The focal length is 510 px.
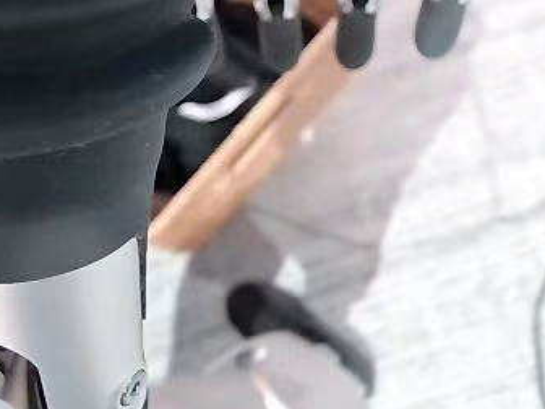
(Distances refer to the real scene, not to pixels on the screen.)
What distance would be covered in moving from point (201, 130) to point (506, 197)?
0.353 m

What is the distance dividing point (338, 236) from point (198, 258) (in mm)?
176

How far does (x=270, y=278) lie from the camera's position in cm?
61.8

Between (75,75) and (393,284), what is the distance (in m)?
0.567

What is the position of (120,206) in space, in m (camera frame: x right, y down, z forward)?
(-0.020, 0.000, 0.067)

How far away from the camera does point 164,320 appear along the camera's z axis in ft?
2.083

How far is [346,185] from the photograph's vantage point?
0.624 meters

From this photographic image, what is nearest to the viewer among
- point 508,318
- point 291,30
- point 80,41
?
point 80,41

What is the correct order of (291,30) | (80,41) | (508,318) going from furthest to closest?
(508,318), (291,30), (80,41)

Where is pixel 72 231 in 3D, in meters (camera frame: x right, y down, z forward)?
(-0.025, 0.003, 0.064)

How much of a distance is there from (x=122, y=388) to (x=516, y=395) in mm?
563

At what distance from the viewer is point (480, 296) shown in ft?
1.861

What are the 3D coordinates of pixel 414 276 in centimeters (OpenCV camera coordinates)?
(16.2, 8.2, 58.6)

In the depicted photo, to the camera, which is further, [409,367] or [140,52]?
[409,367]

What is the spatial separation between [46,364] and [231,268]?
0.561 meters

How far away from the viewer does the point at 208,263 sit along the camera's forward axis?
2.092 feet

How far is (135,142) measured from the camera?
63mm

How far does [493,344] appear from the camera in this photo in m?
0.554

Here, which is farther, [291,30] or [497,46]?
[497,46]

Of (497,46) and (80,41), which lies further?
(497,46)

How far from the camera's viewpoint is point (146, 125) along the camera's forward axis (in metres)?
0.063

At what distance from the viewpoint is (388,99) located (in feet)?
2.090

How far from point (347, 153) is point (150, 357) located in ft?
1.142
